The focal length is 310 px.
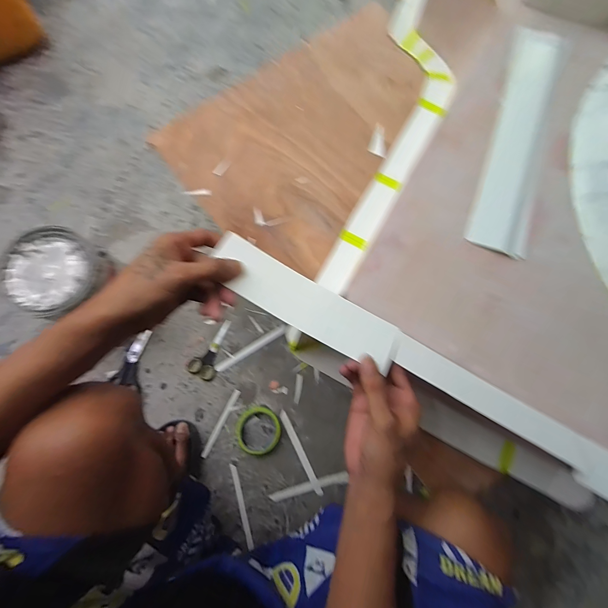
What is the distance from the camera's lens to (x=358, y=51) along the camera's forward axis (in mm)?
618

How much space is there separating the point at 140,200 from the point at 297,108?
0.458 m

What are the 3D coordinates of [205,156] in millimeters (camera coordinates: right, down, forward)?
(-172, -258, 549)

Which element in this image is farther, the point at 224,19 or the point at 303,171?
the point at 224,19

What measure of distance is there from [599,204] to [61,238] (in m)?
0.822

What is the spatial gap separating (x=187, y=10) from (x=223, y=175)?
0.777 metres

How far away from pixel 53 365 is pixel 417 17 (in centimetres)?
82.0

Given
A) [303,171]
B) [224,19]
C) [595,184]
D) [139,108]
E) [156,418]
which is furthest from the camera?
[224,19]

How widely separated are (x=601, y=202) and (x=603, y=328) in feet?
0.522

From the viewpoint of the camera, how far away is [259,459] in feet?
2.223

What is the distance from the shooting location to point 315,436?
68.8 centimetres

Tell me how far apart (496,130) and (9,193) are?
107.6cm

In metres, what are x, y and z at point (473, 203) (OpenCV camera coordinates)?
(0.212, -0.126, 0.392)

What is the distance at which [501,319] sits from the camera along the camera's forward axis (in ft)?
1.153

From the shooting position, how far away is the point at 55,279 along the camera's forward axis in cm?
54.7

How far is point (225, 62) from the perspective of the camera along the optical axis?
900mm

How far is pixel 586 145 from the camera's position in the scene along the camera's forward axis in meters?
0.420

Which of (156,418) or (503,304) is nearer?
(503,304)

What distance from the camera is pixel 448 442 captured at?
0.453 meters

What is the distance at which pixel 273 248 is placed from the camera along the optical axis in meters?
0.522

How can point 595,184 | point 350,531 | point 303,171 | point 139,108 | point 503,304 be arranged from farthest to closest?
point 139,108 → point 303,171 → point 595,184 → point 503,304 → point 350,531

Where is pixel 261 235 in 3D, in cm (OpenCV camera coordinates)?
(-7.1, -11.6, 52.7)
